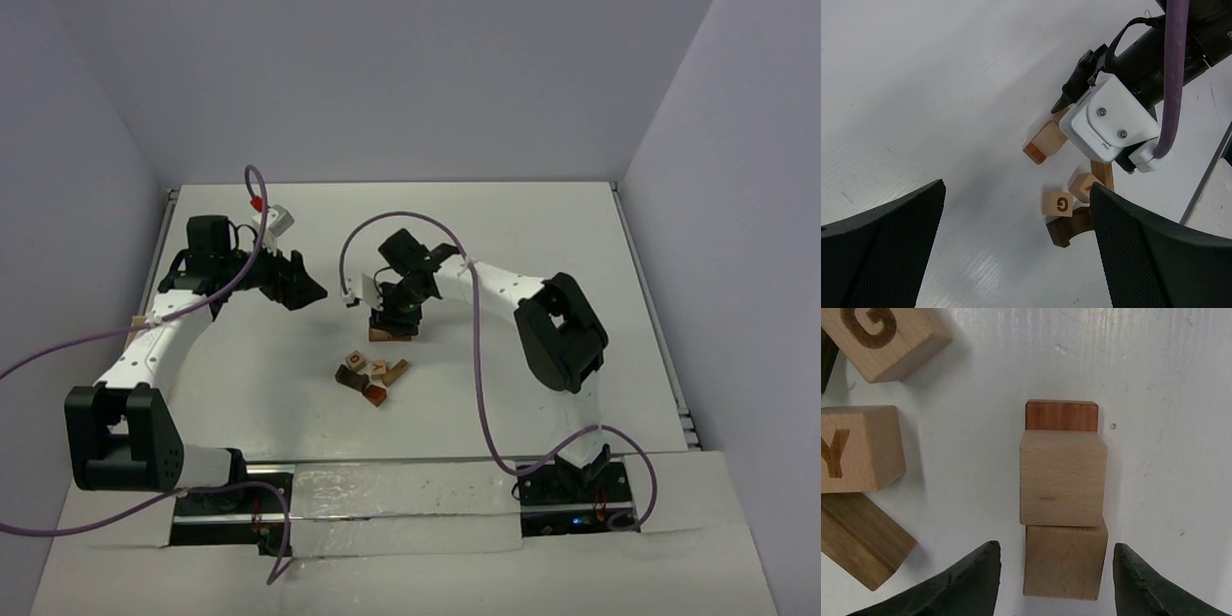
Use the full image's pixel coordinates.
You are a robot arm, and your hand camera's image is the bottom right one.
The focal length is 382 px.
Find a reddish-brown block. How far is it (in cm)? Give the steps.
Location: (1061, 416)
Opposite edges: (1026, 414), (1098, 417)
Apparent size = √((1098 - 1026)² + (417 - 414)²) = 72 px
Physical size ≈ 2.9 cm
Depth = focal length × physical size / apparent size = 382 × 2.9 / 72 = 15.4 cm
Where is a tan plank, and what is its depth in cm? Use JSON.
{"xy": [834, 527], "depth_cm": 15.0}
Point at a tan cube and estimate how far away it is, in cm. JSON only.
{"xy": [1061, 476], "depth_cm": 13.1}
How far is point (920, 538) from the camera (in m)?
0.184
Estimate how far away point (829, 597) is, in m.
0.192
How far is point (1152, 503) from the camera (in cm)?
18.3
